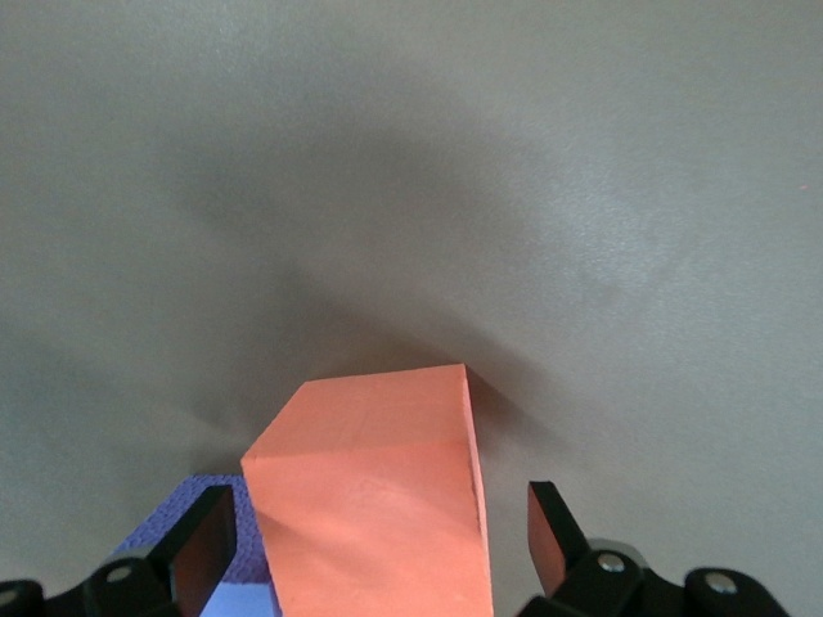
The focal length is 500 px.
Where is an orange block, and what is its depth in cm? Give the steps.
Location: (361, 474)
Endpoints: (258, 514), (481, 489)
Apparent span = sqrt((481 - 258)^2 + (514 - 489)^2) = 224 px
Actual span: about 6.3 cm
Distance from the camera = focal length * actual span / apparent span = 500 * 6.3 / 224 = 14.1 cm
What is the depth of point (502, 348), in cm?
17.9
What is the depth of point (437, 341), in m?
0.181
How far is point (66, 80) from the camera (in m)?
0.172
